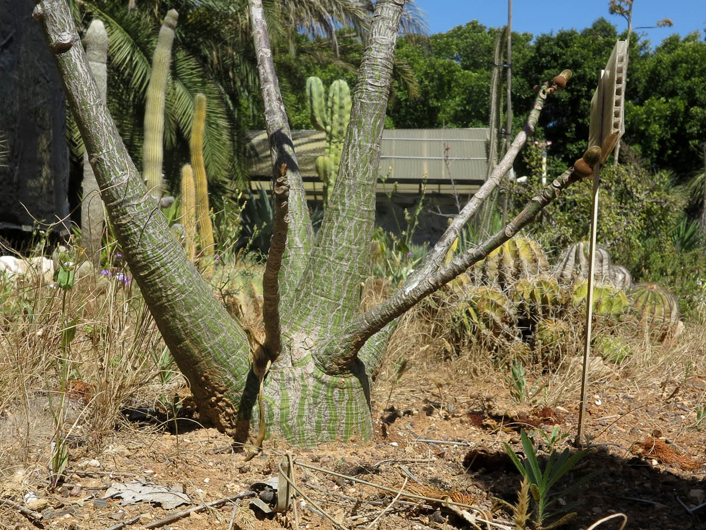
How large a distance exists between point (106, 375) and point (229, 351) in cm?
50

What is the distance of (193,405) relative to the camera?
3012 mm

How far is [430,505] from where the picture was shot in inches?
90.5

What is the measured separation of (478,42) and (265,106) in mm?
38663

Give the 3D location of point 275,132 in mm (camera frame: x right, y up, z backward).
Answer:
(-364, 622, -3066)

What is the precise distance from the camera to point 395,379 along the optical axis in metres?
3.88

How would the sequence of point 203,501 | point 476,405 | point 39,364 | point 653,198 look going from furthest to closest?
1. point 653,198
2. point 476,405
3. point 39,364
4. point 203,501

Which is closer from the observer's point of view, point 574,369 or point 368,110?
point 368,110

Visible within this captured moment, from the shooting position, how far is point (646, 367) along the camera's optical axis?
447cm

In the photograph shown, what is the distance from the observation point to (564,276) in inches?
202

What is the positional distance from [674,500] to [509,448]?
0.75m

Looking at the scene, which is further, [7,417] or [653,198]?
[653,198]

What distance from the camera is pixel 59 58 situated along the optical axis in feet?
7.98

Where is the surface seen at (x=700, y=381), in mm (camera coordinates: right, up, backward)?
(2390, -801, -4469)

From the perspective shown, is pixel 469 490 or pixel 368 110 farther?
pixel 368 110

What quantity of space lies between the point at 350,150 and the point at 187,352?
3.75 ft

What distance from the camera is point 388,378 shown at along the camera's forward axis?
400 cm

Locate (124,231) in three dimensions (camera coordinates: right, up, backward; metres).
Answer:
(-0.86, 0.13, -2.47)

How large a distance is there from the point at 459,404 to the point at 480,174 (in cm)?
1119

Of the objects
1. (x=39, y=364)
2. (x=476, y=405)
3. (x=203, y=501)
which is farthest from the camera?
(x=476, y=405)

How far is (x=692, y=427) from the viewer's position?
3419mm

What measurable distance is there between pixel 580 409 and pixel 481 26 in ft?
148

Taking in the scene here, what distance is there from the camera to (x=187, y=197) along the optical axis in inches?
253
